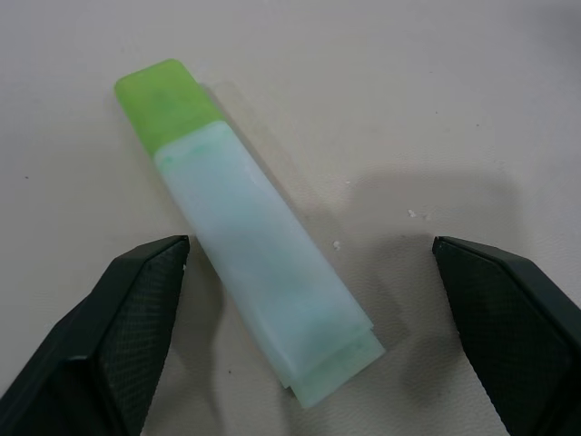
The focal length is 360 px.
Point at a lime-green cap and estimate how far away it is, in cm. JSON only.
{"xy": [169, 104], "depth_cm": 10.6}
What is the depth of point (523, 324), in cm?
6.5
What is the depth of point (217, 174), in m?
0.097
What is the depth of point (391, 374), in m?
0.088
